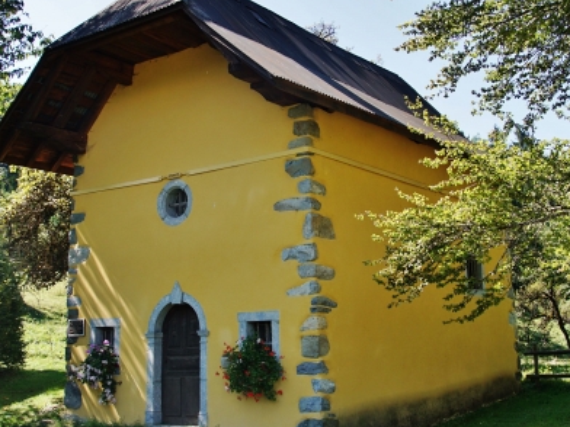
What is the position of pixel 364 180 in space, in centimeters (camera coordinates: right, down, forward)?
(109, -45, 1001)

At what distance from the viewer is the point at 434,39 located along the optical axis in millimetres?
6250

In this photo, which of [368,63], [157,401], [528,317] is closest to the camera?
[157,401]

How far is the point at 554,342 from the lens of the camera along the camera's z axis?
20.2 meters

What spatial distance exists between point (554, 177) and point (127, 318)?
6528 mm

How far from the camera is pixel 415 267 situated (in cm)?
690

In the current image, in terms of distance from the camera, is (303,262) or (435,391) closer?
(303,262)

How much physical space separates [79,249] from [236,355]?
381 cm

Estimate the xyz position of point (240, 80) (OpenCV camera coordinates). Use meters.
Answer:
(-0.59, -1.79, 9.80)

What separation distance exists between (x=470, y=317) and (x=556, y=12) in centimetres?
293

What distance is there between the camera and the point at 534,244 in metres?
6.94

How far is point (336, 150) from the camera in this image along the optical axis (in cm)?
955

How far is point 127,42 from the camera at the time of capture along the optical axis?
34.0 feet

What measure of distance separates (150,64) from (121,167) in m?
1.62

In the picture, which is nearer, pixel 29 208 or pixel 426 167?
pixel 426 167

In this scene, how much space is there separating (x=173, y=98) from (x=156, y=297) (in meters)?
2.87

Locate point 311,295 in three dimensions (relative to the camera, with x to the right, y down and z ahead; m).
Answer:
(0.32, 0.97, 8.70)

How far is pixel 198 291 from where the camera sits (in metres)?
9.76

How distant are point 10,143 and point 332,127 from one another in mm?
5261

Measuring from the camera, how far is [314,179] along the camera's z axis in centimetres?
899

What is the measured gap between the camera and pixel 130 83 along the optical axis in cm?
1125

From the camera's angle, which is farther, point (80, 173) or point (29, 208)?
point (29, 208)

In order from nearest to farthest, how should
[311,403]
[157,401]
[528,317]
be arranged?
[311,403], [157,401], [528,317]
